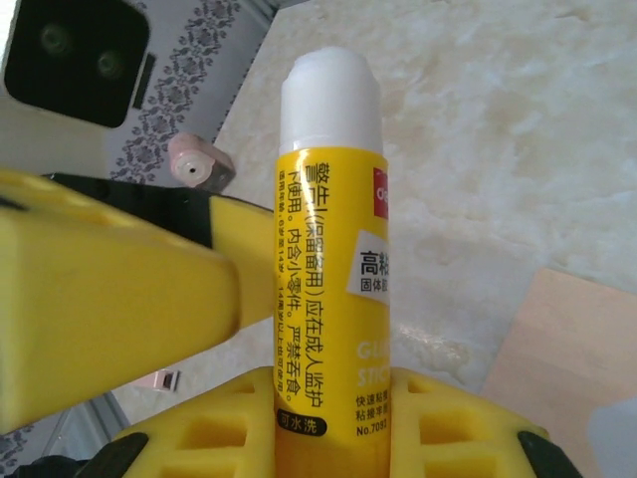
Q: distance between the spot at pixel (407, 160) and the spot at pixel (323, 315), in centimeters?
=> ~34 centimeters
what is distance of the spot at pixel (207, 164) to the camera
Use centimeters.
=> The spot at pixel (207, 164) sits about 56 centimeters away.
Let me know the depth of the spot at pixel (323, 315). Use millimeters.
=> It's about 74 millimeters away.
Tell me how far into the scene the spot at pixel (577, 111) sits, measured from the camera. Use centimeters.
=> It's roughly 30 centimeters from the lens.
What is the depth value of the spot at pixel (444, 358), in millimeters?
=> It's roughly 302 millimeters from the lens.
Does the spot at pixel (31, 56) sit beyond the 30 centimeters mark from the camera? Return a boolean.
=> False
